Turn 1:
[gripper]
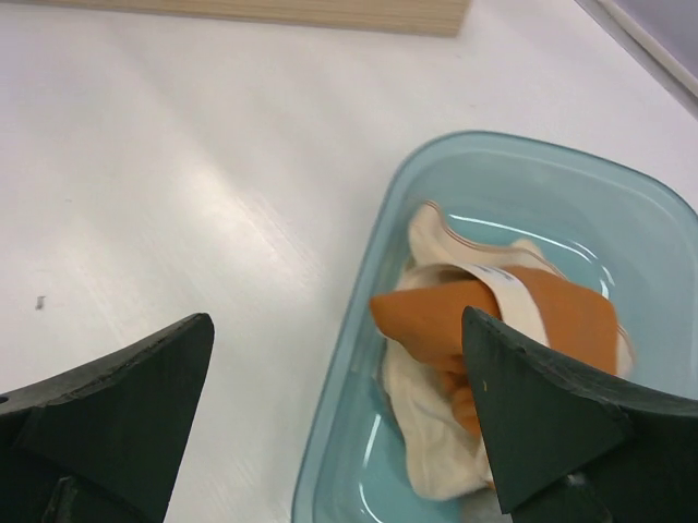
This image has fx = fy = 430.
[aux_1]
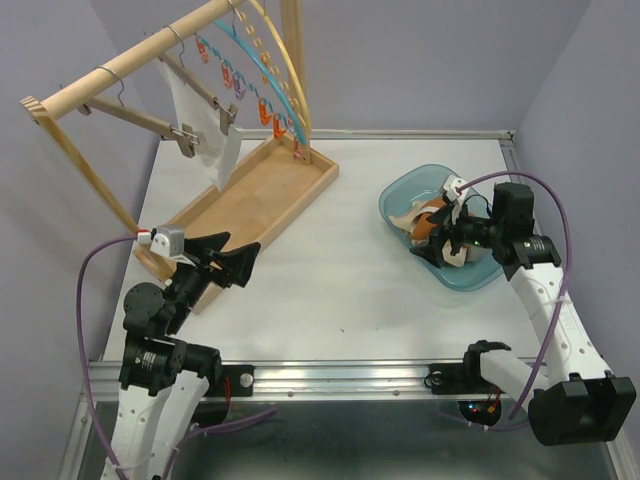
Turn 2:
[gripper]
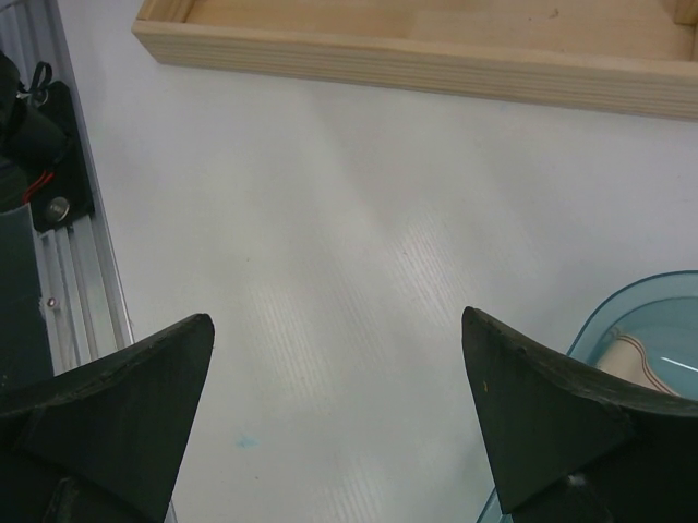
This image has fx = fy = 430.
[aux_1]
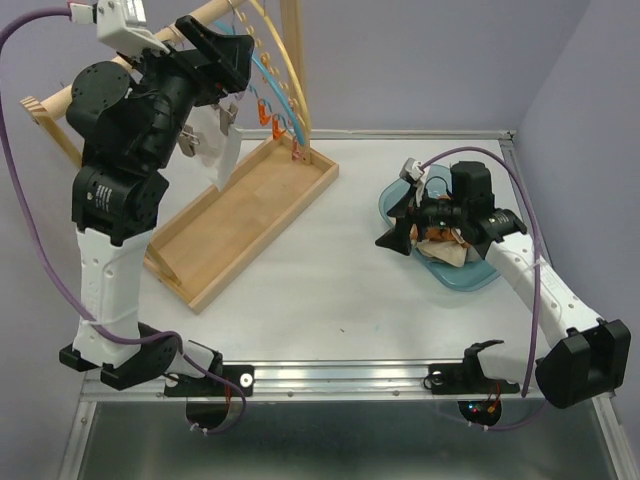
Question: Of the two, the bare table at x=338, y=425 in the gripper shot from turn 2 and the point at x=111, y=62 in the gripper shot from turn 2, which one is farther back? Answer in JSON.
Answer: {"estimate": "point at x=111, y=62 in the gripper shot from turn 2"}

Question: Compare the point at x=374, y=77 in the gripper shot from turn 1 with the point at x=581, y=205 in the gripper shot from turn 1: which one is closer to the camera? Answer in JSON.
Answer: {"estimate": "point at x=581, y=205 in the gripper shot from turn 1"}

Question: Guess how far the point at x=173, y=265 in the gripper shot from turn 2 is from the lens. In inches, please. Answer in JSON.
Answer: {"estimate_in": 17.0}

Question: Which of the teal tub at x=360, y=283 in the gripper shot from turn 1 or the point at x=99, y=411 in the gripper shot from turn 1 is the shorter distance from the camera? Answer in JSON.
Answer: {"estimate": "point at x=99, y=411 in the gripper shot from turn 1"}

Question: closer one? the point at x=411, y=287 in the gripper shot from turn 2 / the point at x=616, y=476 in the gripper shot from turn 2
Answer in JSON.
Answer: {"estimate": "point at x=616, y=476 in the gripper shot from turn 2"}

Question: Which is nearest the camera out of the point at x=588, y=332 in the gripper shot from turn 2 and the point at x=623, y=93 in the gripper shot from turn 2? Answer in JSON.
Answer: {"estimate": "point at x=588, y=332 in the gripper shot from turn 2"}

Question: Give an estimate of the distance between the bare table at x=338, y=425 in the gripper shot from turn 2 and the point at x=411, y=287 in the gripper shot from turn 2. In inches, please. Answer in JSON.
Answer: {"estimate_in": 5.2}

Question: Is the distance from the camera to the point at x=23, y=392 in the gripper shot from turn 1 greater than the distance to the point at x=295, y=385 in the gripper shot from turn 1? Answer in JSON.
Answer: {"estimate": false}

